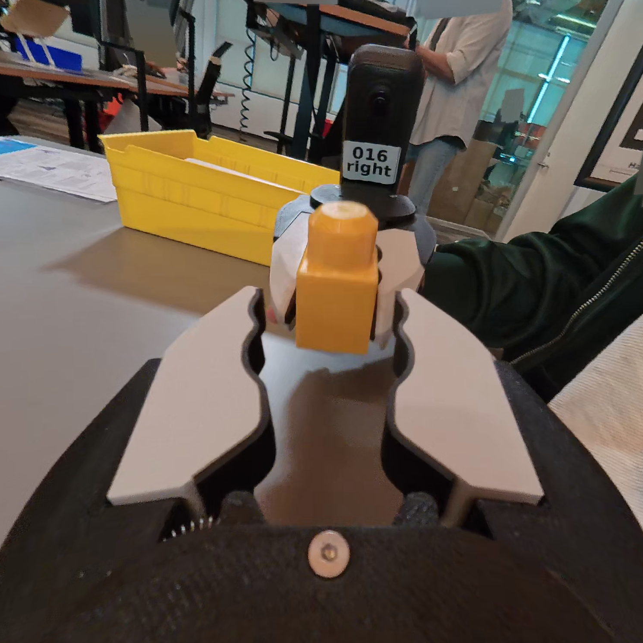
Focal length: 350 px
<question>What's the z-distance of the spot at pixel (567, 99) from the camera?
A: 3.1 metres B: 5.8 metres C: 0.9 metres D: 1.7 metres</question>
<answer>A</answer>
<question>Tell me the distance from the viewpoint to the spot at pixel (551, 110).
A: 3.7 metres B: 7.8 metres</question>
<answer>A</answer>
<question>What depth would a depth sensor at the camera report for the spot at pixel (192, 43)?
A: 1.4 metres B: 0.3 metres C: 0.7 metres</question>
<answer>A</answer>
